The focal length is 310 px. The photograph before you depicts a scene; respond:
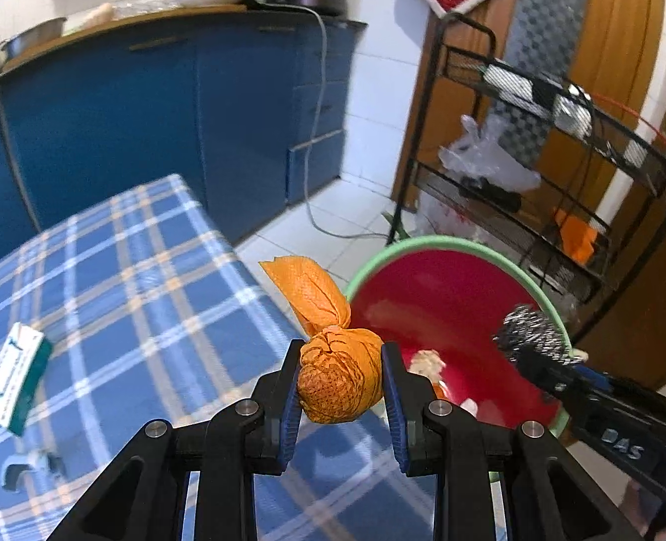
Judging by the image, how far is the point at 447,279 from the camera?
346 mm

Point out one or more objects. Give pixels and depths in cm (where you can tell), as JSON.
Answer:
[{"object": "grey cord", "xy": [323, 62]}, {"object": "scourer", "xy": [531, 333], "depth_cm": 15.8}, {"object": "blue plaid tablecloth", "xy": [130, 278], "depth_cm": 23.1}, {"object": "black wire rack", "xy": [553, 154]}]

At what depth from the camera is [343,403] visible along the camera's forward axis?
9.8 cm

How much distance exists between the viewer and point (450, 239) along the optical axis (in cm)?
31.4

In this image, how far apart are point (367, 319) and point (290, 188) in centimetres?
93.7

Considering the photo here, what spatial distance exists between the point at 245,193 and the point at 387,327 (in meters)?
0.747

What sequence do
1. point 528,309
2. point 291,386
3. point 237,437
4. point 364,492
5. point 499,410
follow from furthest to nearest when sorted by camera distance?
point 499,410, point 528,309, point 364,492, point 291,386, point 237,437

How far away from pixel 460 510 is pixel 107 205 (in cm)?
42.7

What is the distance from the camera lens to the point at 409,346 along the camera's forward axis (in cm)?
46.0

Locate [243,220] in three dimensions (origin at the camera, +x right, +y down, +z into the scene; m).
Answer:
(-0.312, -0.173, 1.025)

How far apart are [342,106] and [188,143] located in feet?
2.537

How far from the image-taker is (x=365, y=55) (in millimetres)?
1043

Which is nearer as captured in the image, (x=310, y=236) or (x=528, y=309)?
(x=528, y=309)

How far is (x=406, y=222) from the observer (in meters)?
1.282

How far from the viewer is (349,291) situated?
0.278 metres

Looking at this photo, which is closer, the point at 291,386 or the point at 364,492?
the point at 291,386

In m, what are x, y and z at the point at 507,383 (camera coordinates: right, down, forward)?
(0.224, 0.147, 0.332)

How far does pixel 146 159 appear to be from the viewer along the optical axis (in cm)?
58.6
